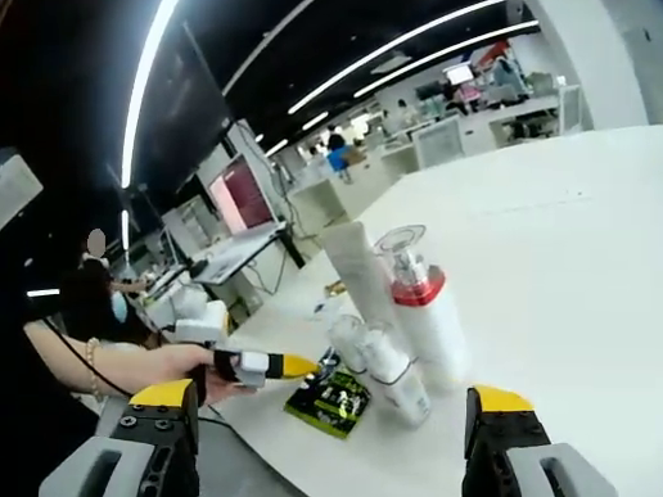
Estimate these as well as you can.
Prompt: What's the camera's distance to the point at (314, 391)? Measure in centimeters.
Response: 31.5 centimeters

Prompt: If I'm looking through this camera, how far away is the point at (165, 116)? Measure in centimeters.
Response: 74.8 centimeters

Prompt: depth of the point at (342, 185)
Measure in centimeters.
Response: 310.1 centimeters

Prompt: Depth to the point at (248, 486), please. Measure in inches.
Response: 8.3 inches

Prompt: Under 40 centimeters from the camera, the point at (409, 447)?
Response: yes

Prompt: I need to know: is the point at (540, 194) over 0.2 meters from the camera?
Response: yes

